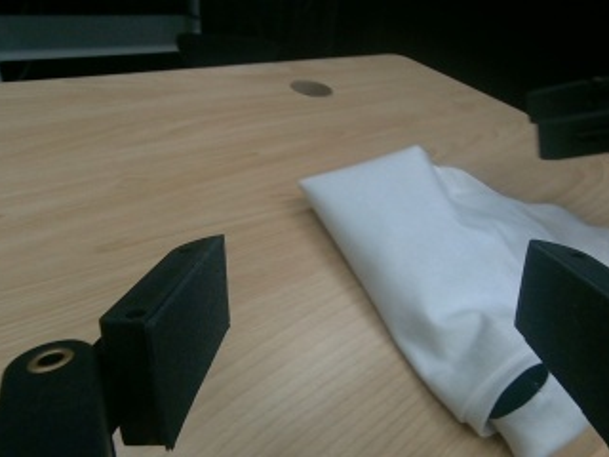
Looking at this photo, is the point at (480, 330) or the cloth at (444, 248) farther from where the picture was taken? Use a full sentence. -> Of the point at (480, 330) and the cloth at (444, 248), the one farther from the camera is the cloth at (444, 248).
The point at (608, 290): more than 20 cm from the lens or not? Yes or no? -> no
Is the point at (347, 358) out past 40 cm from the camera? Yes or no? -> no
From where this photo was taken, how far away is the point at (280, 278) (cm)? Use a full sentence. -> From the viewpoint of this photo, the point at (280, 278) is 23.8 cm away.
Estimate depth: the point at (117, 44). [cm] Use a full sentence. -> The depth of the point at (117, 44) is 169.9 cm.
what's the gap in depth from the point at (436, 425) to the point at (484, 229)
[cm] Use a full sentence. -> In this image, the point at (484, 229) is behind the point at (436, 425) by roughly 5.9 cm.
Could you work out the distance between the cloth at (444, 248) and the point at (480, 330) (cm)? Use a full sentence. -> Measured point to point, the cloth at (444, 248) and the point at (480, 330) are 5.1 cm apart.
